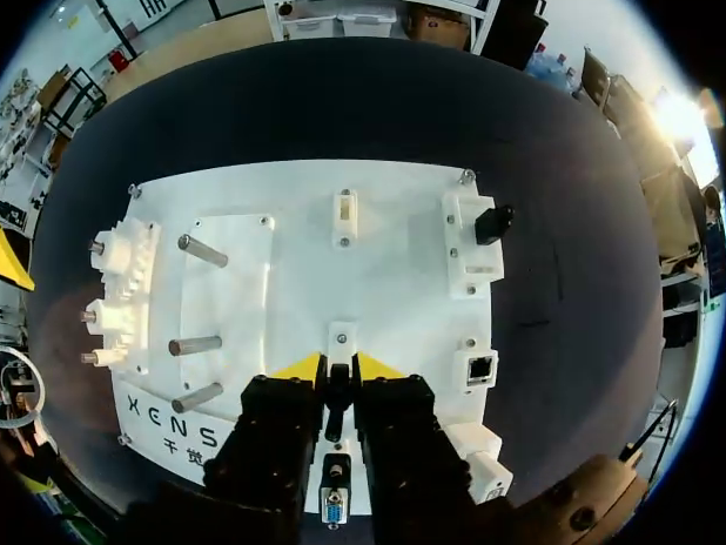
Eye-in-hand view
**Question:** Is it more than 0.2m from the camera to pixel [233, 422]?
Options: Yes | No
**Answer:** No

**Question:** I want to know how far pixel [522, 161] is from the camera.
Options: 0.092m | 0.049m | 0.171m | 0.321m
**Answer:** 0.171m

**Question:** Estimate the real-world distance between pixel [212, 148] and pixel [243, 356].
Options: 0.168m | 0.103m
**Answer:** 0.168m

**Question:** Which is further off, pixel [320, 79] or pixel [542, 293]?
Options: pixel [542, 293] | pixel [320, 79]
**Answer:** pixel [320, 79]

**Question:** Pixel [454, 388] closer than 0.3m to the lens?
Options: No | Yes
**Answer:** Yes

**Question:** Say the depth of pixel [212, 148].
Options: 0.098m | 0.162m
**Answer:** 0.162m

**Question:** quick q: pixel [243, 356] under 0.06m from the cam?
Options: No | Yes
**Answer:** No

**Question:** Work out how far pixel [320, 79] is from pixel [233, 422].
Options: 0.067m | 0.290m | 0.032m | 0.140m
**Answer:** 0.290m

